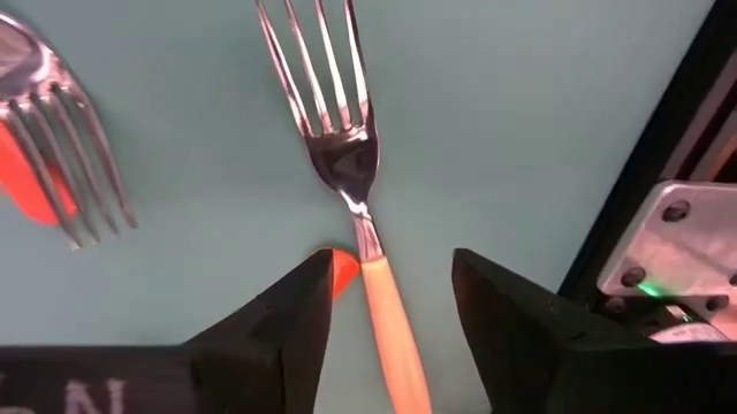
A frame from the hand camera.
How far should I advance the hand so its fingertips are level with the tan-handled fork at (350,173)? 2.3 cm from the fingertips.
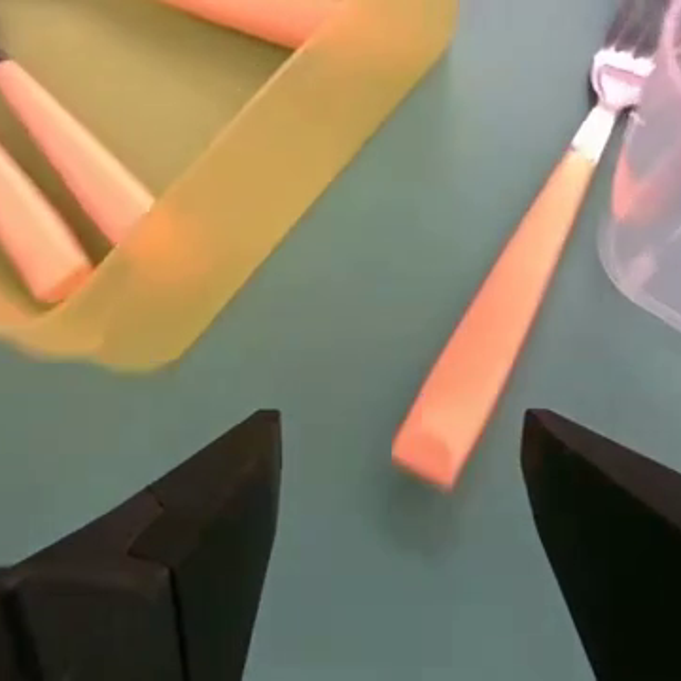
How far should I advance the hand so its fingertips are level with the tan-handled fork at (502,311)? 7.0 cm from the fingertips.
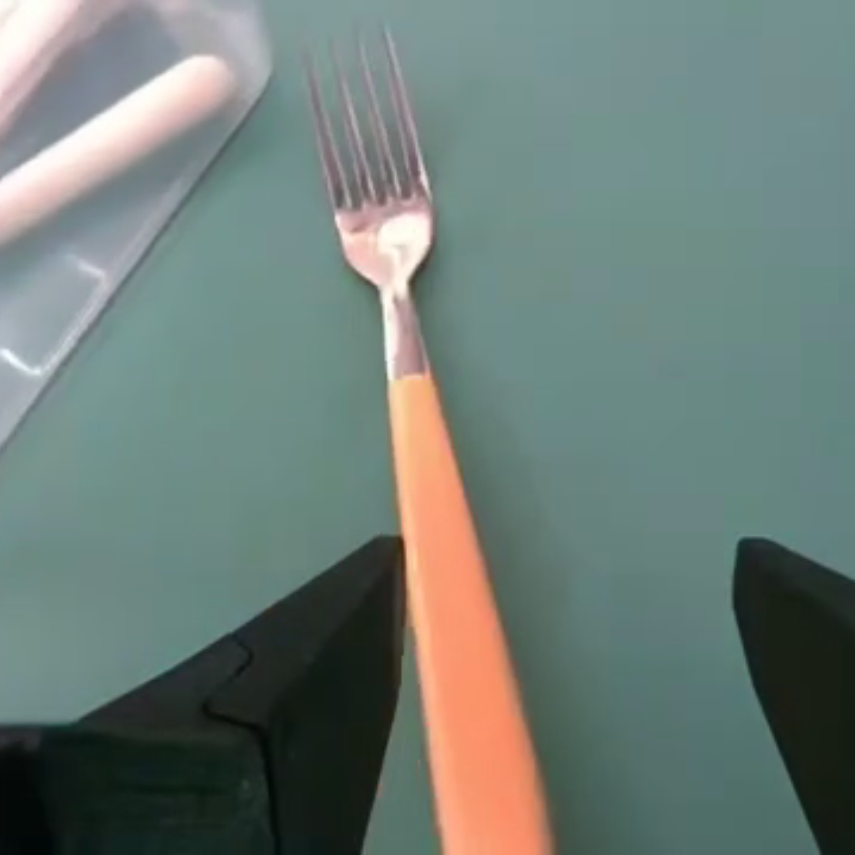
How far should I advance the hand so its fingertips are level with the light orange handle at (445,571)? 3.5 cm from the fingertips.
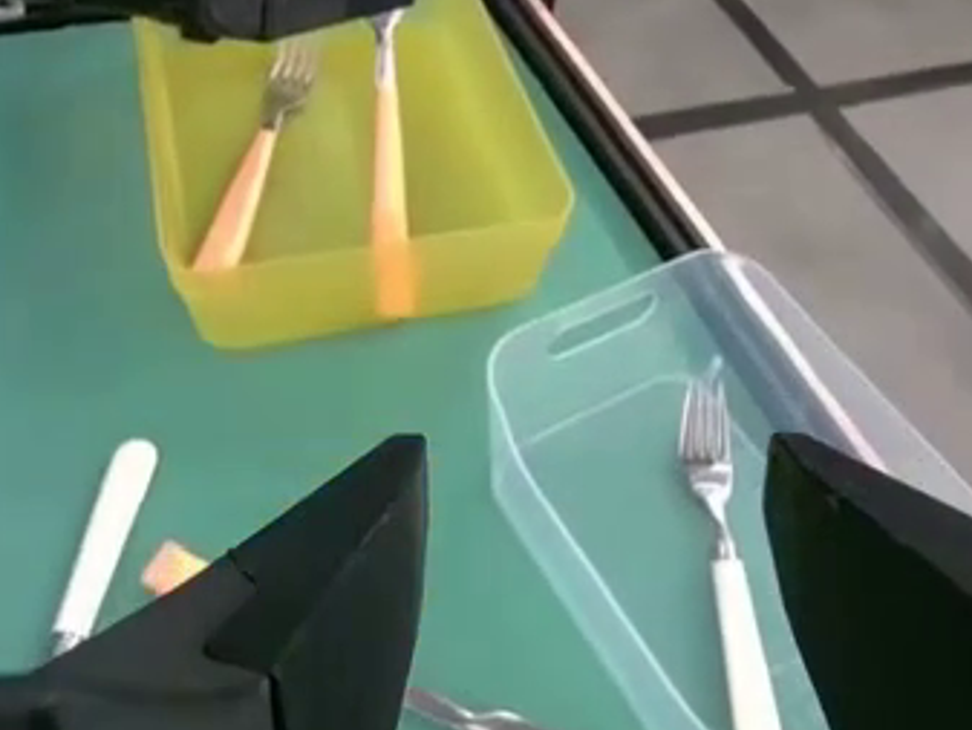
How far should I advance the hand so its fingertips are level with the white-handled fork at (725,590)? 22.8 cm from the fingertips.
